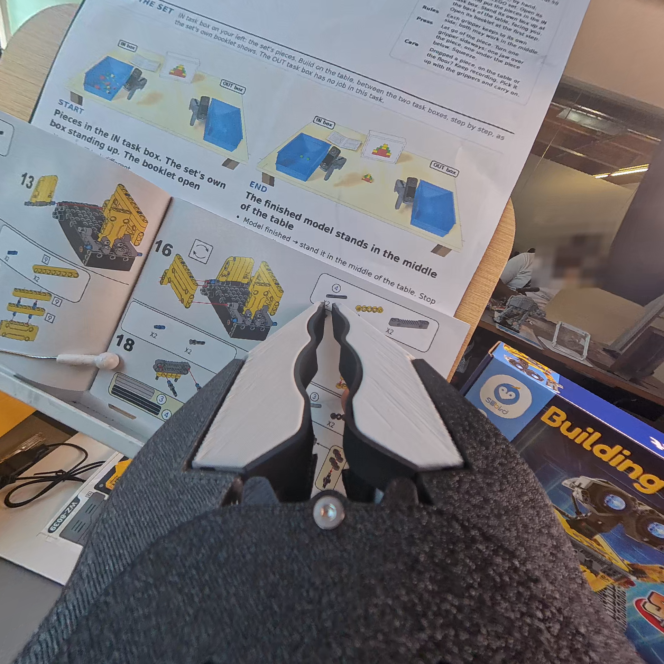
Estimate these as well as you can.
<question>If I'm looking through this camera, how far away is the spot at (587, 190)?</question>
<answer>It's roughly 2809 mm from the lens.</answer>
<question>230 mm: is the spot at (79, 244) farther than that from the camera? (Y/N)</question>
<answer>N</answer>
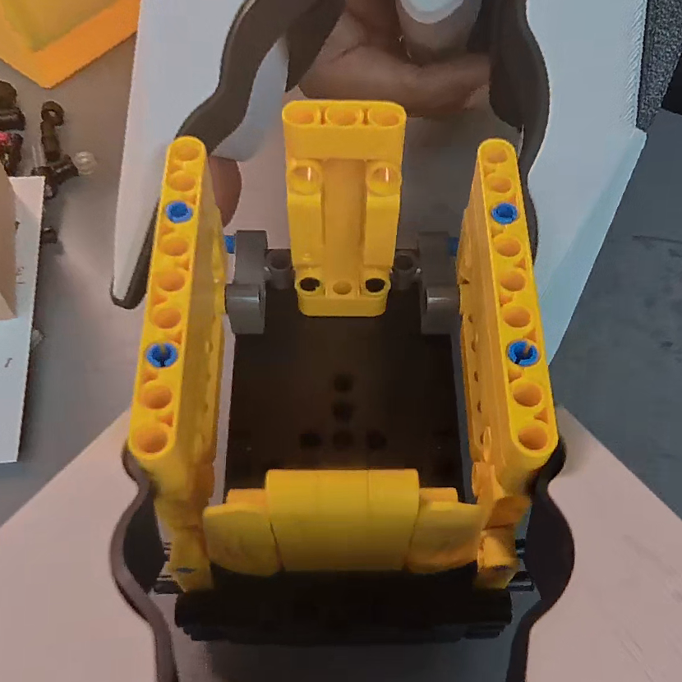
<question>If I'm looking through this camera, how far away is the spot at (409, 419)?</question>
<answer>It's roughly 155 mm from the lens.</answer>
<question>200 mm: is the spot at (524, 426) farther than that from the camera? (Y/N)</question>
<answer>N</answer>
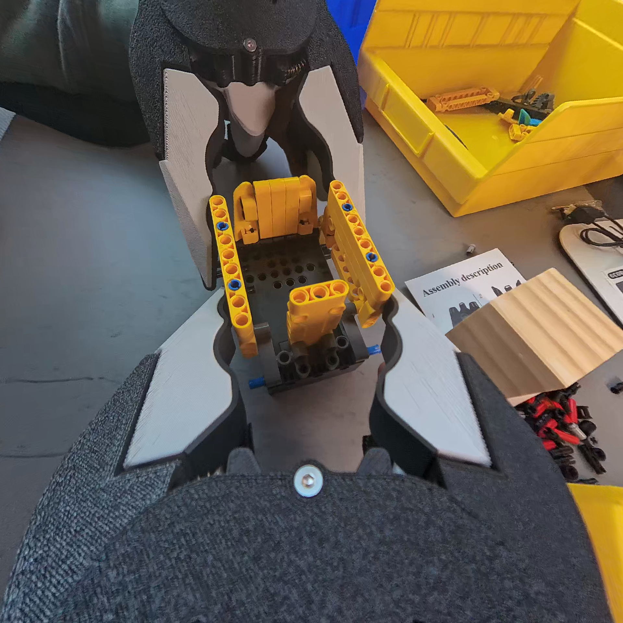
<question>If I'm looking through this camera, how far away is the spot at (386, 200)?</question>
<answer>It's roughly 248 mm from the lens.</answer>
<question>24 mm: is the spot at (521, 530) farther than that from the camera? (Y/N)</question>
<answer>Y</answer>
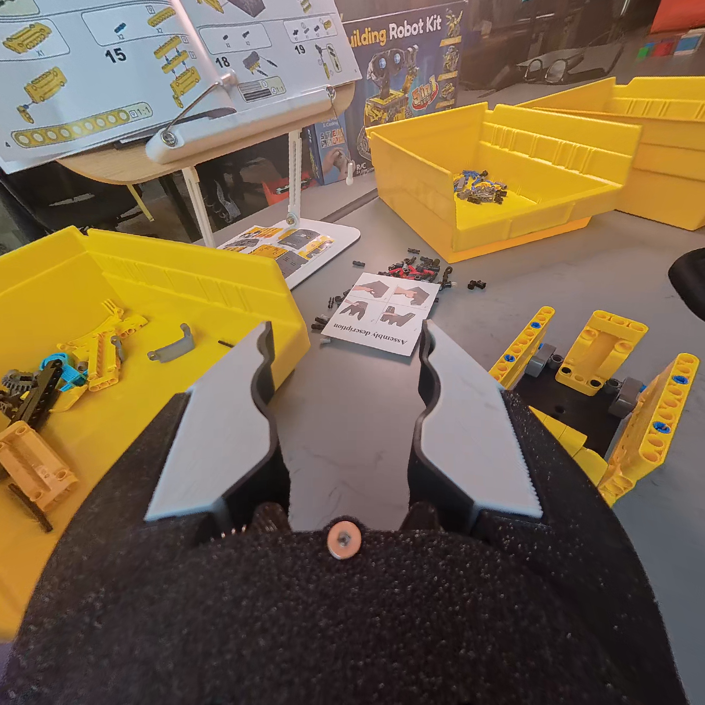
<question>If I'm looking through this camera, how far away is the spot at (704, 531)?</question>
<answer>It's roughly 154 mm from the lens.</answer>
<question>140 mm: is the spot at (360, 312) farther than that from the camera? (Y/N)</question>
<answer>Y</answer>
